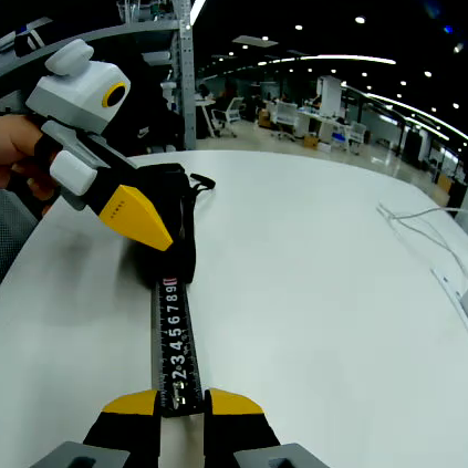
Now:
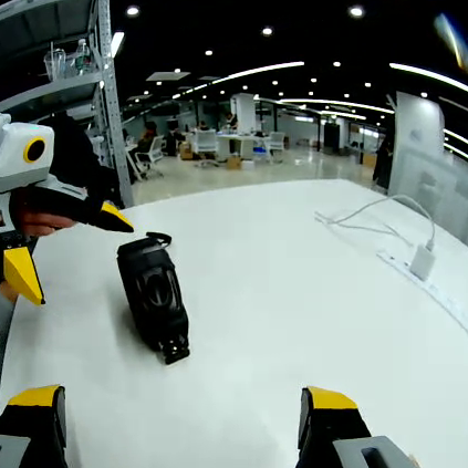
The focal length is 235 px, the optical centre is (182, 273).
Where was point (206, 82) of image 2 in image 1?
[294, 56]
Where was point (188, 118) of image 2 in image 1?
[272, 88]
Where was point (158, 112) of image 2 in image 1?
[242, 75]
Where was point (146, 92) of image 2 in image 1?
[231, 53]
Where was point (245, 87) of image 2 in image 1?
[333, 71]
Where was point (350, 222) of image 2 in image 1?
[412, 224]
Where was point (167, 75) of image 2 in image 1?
[254, 41]
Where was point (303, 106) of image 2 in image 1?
[390, 107]
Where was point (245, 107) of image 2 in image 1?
[331, 91]
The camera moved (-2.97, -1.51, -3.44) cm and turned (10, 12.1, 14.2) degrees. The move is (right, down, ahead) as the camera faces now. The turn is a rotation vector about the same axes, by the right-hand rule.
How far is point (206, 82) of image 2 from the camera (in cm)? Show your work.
Match in image 1: (294, 56)
Lens distortion: too large to triangulate
Depth ~ 435.4 cm
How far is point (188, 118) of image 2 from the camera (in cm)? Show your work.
Match in image 1: (272, 88)
Lens distortion: too large to triangulate
Depth ~ 493.4 cm
